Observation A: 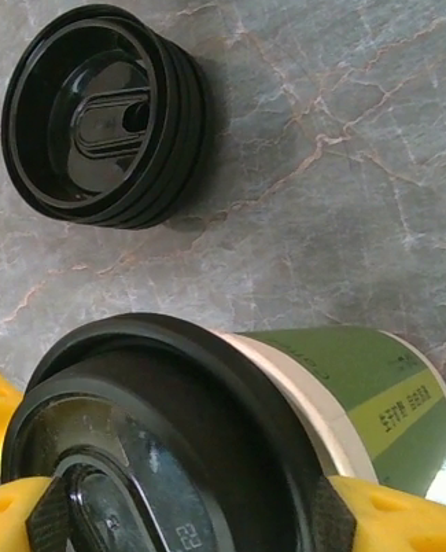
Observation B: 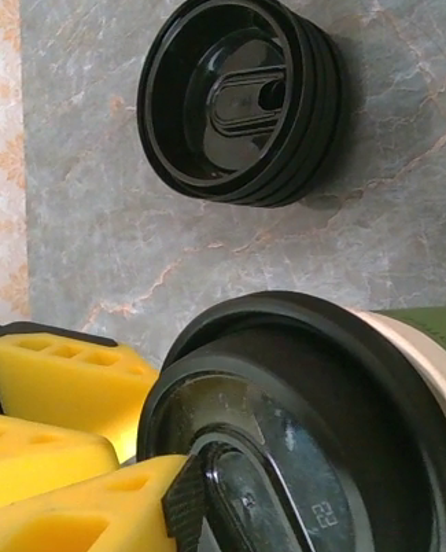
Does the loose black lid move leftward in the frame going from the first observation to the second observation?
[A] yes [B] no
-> B
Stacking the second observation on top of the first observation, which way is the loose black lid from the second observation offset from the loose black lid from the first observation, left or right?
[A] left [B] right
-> B
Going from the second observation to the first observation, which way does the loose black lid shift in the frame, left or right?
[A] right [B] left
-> B
